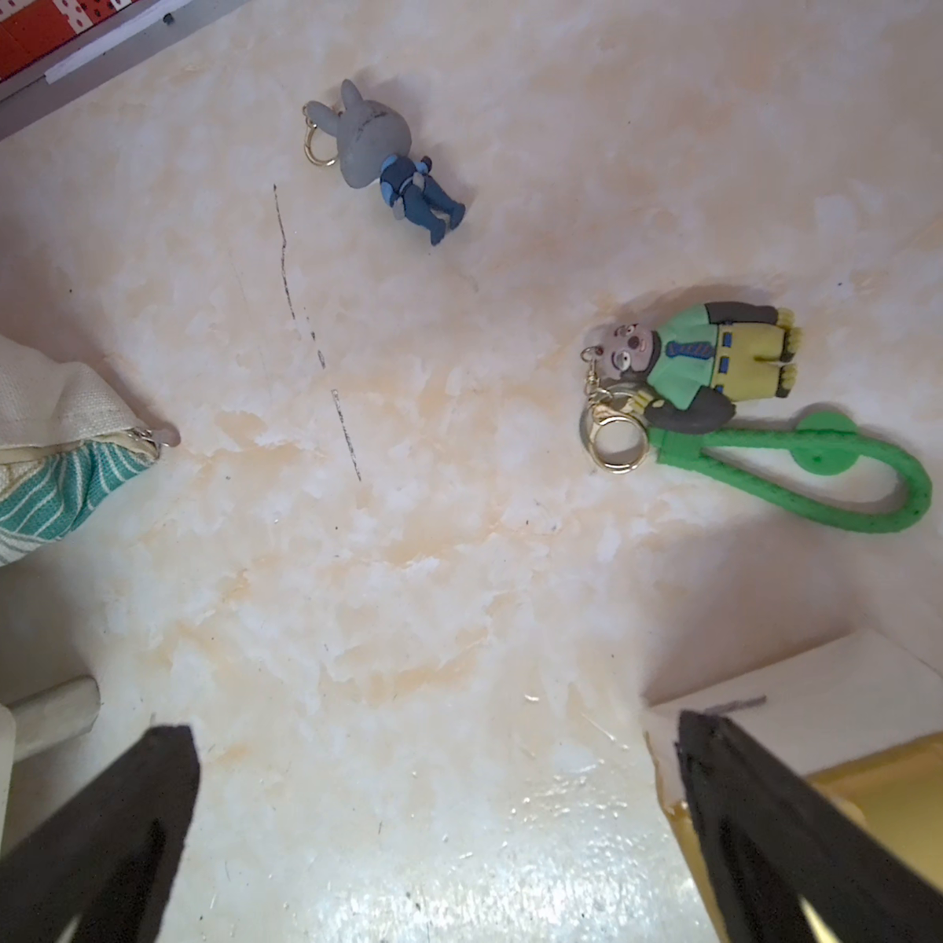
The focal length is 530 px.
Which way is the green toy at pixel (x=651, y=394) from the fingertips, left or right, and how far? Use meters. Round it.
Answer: 0.08 m to the right
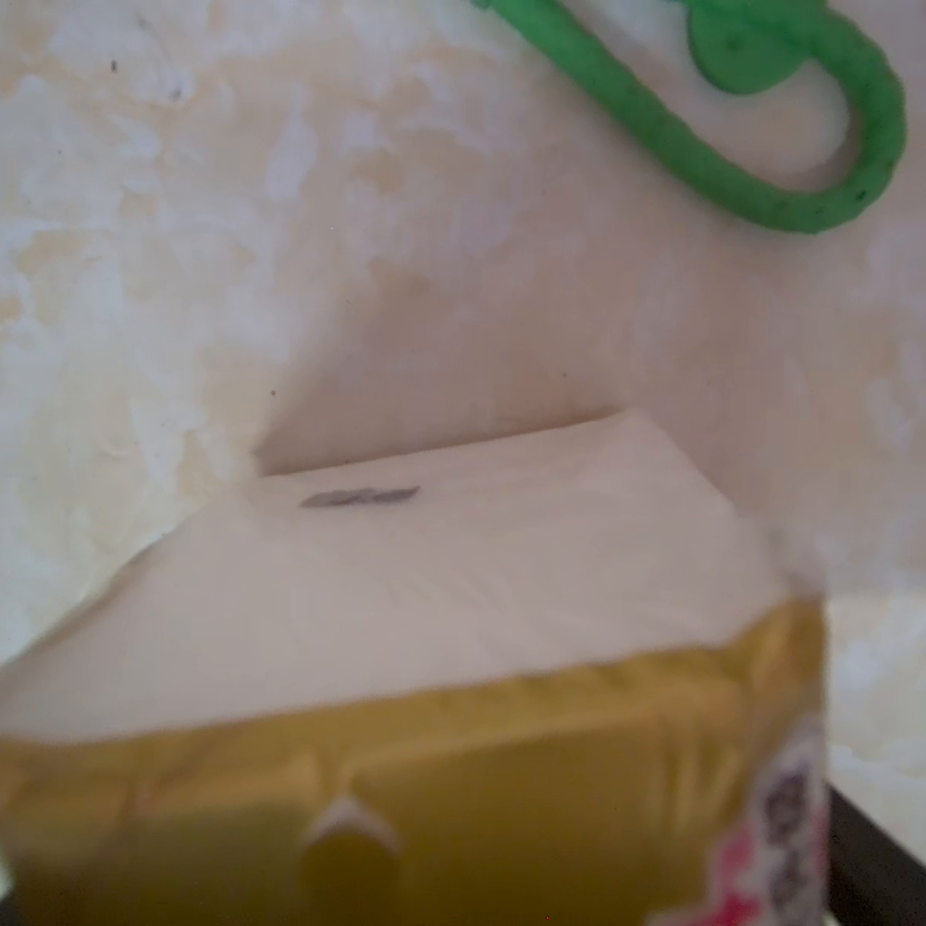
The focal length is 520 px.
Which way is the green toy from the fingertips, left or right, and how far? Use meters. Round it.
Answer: 0.05 m to the right
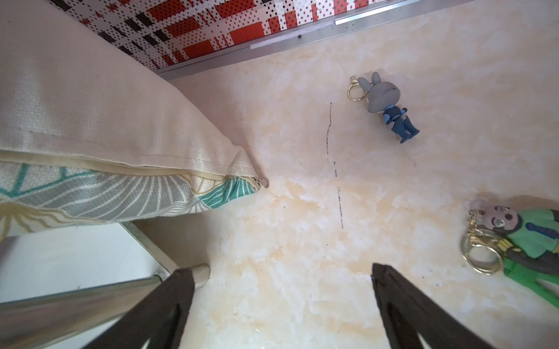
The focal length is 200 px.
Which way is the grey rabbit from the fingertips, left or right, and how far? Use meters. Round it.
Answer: 0.10 m to the right
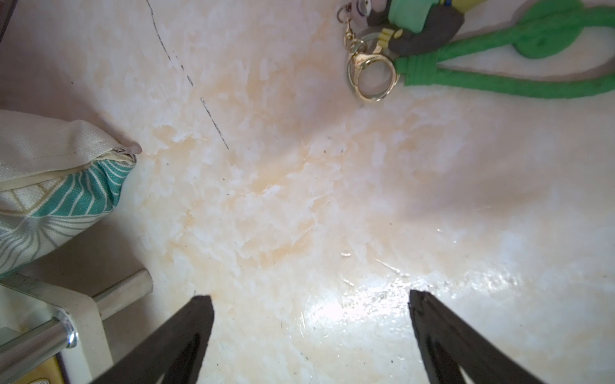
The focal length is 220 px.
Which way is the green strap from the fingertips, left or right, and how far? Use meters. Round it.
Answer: 0.05 m to the right
